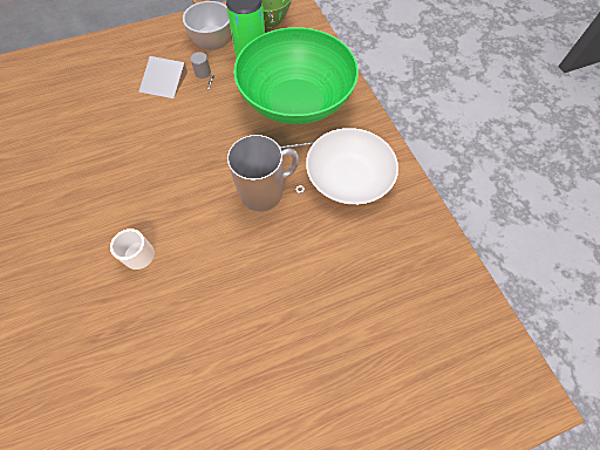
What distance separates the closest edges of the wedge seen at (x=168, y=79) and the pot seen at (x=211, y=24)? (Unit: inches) ~2.5 in
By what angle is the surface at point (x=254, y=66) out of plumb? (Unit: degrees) ~36 deg
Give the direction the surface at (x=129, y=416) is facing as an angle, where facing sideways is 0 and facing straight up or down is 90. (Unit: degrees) ~90 deg
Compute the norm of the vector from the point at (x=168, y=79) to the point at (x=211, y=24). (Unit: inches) ~7.4 in
